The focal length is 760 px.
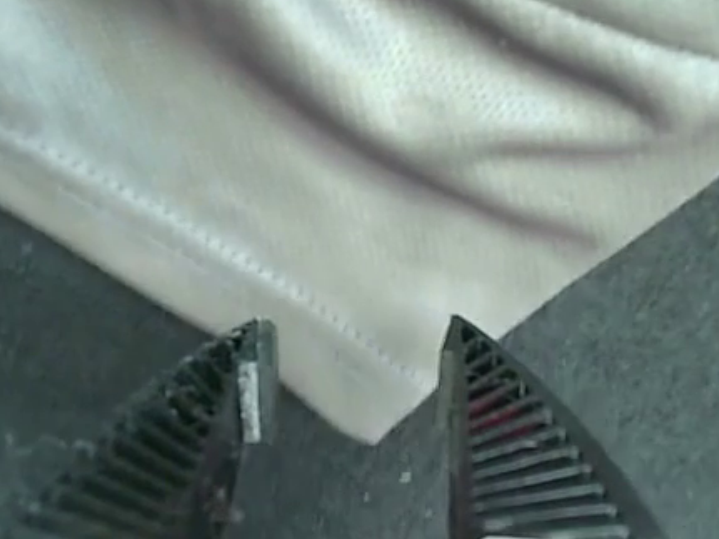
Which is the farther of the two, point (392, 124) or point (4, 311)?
point (4, 311)

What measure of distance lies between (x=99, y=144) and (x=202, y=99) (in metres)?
0.021

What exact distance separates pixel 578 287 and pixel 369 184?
5.0cm

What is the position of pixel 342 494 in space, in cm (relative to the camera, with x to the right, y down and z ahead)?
(-0.4, 5.3, 18.2)

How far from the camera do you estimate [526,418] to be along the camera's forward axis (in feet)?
0.350

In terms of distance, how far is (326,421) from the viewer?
0.561 ft

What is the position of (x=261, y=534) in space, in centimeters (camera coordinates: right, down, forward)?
(-2.4, 6.5, 19.0)

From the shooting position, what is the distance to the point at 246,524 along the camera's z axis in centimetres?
18.8

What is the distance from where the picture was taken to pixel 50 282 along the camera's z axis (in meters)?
0.153

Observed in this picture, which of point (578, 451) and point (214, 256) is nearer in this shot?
point (578, 451)

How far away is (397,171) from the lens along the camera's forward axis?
0.424 feet

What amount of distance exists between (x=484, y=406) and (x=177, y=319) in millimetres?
74

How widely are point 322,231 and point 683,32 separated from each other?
66 millimetres

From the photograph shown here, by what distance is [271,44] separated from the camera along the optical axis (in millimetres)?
118

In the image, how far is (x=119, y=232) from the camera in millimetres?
138

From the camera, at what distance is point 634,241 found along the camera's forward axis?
0.148 meters

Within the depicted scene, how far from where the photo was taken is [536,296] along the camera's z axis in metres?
0.153

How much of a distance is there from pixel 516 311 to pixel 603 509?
66 mm

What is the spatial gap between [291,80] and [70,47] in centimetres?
4.1

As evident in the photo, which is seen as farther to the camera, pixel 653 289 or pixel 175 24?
pixel 653 289

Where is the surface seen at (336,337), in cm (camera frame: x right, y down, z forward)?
(-0.5, 1.4, 15.1)
